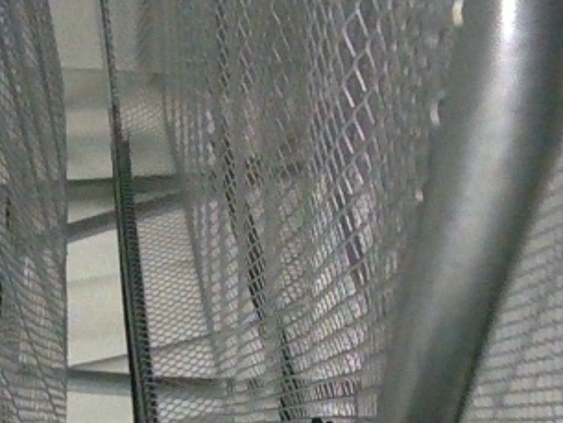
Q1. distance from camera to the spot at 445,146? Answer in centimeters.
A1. Somewhere near 7.2cm.

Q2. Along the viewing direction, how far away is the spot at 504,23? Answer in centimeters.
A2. About 6.9cm.

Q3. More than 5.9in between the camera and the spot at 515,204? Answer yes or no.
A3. no

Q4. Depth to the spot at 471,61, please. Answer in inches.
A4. Roughly 2.8in from the viewpoint.

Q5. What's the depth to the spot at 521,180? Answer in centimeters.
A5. Around 7.0cm.

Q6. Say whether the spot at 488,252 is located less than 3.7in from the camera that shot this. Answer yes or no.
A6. yes

